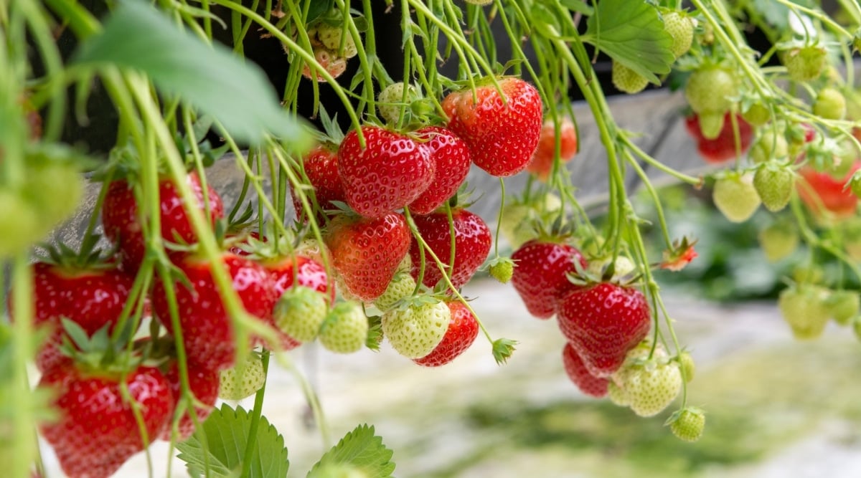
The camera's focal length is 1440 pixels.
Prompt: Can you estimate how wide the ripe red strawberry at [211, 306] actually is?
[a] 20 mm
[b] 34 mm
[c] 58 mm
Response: [b] 34 mm

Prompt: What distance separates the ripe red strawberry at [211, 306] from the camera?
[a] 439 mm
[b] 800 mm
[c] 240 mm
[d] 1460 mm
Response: [a] 439 mm

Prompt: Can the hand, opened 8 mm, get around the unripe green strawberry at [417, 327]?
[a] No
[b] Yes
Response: [a] No

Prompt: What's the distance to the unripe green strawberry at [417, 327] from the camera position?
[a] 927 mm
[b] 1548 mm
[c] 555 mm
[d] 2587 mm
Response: [c] 555 mm

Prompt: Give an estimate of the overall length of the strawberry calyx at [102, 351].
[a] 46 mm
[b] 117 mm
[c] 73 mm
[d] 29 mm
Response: [d] 29 mm

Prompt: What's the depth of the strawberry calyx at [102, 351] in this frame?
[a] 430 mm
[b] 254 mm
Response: [a] 430 mm

